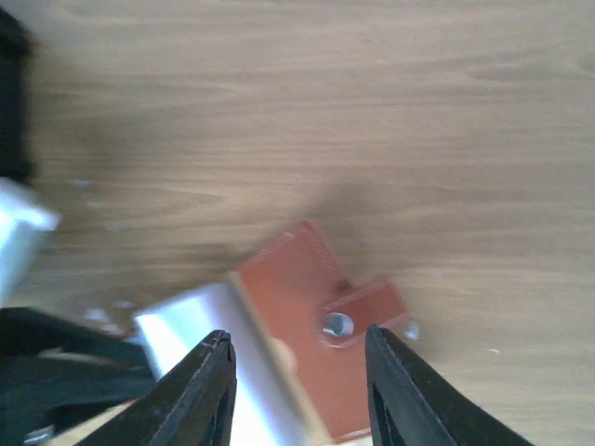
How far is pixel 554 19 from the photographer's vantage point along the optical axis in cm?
21.0

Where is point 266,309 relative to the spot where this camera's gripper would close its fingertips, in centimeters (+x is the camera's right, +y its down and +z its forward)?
(-1.9, 1.5, 10.9)

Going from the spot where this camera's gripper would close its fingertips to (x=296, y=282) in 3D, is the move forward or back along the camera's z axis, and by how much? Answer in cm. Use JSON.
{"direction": "forward", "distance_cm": 11.1}

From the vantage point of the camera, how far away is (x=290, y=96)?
0.227m

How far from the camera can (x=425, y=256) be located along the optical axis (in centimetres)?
20.1

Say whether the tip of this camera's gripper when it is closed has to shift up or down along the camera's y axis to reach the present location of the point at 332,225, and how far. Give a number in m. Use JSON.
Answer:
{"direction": "up", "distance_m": 0.032}

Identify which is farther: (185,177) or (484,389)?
(185,177)

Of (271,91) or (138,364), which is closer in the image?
(138,364)

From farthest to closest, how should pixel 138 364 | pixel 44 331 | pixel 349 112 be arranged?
pixel 349 112
pixel 138 364
pixel 44 331

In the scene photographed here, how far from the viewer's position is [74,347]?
0.577 ft

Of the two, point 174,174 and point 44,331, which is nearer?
point 44,331

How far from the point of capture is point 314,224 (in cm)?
21.3

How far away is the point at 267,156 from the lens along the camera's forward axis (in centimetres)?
22.3

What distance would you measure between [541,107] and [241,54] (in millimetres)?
184

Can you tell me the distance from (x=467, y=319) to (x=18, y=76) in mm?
324

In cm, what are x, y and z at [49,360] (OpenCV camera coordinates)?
(-9.7, 5.3, 14.0)

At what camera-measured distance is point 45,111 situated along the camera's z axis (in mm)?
252

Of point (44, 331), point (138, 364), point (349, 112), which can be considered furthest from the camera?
point (349, 112)

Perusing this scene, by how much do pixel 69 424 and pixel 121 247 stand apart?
0.322 feet

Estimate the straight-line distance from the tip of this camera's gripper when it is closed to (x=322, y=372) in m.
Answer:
0.110

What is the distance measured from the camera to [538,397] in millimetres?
183

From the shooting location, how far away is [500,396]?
0.186 meters

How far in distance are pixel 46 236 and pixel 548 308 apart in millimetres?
303

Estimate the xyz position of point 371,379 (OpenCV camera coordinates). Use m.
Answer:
(0.018, 0.039, 0.092)

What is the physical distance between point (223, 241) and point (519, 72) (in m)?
0.199

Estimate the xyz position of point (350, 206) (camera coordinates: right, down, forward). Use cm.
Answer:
(3.0, -1.0, 21.1)
